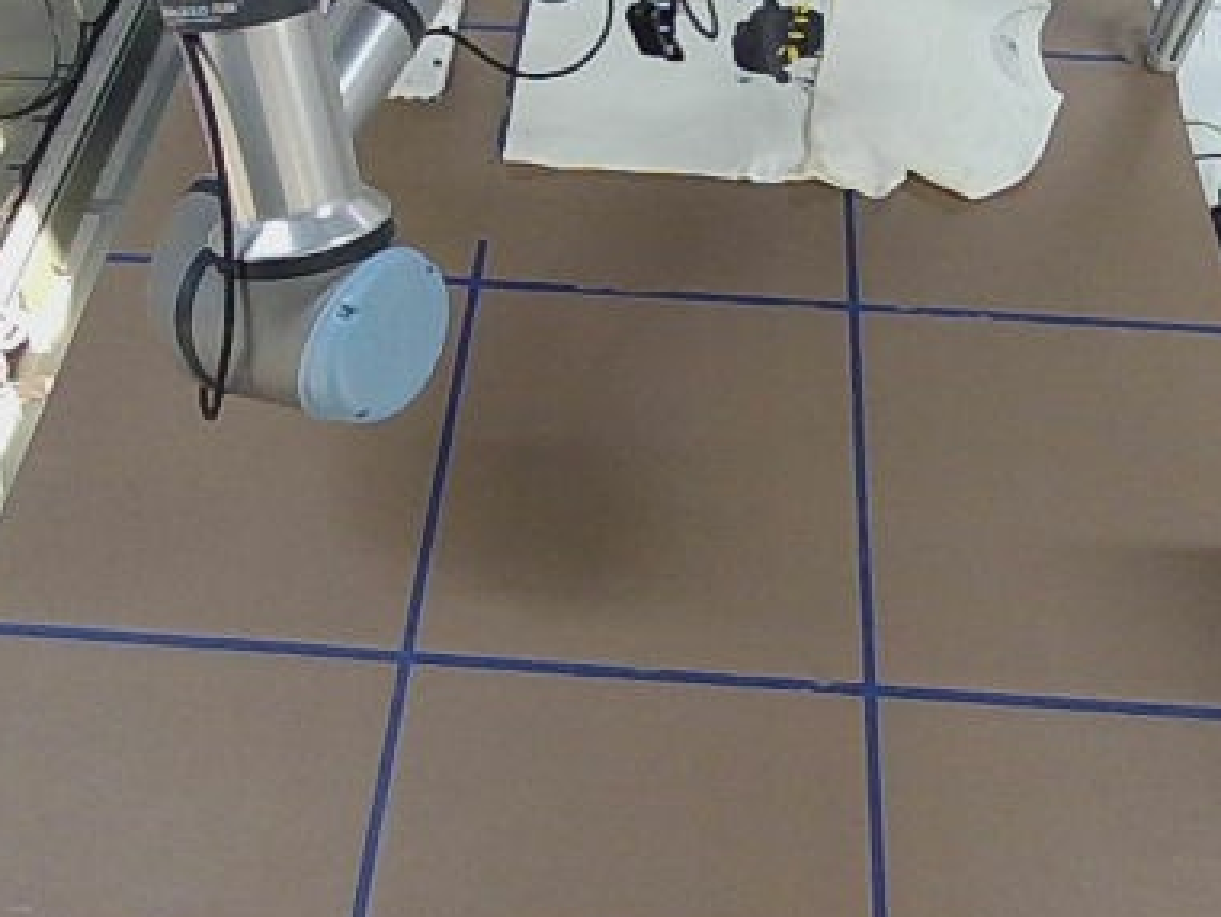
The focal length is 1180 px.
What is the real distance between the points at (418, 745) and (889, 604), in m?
0.42
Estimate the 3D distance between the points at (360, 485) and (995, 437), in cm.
61.0
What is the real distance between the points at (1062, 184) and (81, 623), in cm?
109.6
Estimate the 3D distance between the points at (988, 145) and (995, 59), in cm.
14.5
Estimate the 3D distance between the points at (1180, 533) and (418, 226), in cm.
82.4
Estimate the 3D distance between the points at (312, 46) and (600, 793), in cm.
62.3
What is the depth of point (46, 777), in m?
0.96
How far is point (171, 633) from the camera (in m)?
1.03
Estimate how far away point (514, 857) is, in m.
0.93
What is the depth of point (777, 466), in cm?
112.7
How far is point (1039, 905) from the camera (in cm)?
90.9
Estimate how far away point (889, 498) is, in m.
1.11
